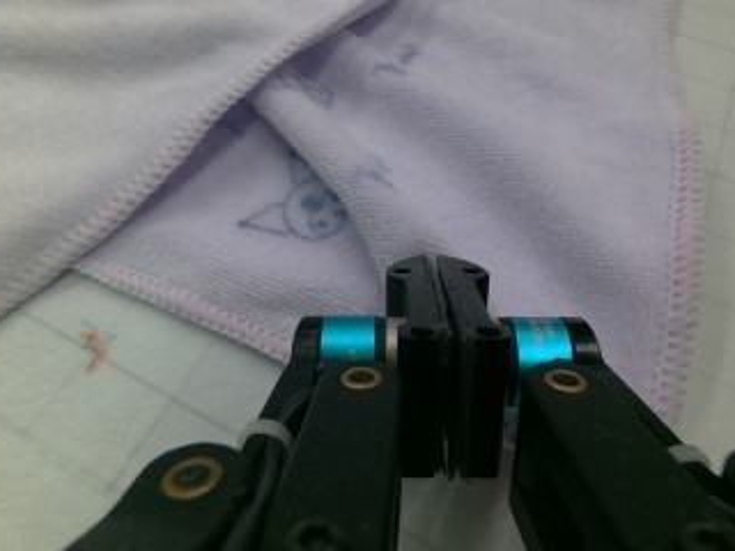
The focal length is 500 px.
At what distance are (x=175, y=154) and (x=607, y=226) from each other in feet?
0.316

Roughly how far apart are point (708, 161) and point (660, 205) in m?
0.042

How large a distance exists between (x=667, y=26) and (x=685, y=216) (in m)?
0.088

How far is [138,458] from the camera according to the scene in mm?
102

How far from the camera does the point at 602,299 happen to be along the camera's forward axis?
0.097 m

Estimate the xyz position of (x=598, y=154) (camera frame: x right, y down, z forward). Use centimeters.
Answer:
(6.0, -3.1, 12.7)

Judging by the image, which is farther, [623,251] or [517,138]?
[517,138]

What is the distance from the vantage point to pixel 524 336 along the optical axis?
0.079m

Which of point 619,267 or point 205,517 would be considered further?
point 619,267

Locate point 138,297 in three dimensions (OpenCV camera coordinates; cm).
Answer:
(-5.5, 0.5, 12.1)

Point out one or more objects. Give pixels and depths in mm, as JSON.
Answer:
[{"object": "towel", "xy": [529, 148], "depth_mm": 122}]

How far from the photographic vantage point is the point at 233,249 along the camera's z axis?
10.6cm

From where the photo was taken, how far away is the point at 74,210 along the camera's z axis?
0.108 metres

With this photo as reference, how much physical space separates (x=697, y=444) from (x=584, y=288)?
0.124ft

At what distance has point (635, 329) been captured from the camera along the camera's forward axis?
0.307 ft

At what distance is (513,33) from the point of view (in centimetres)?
16.1

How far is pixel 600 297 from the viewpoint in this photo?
0.097m
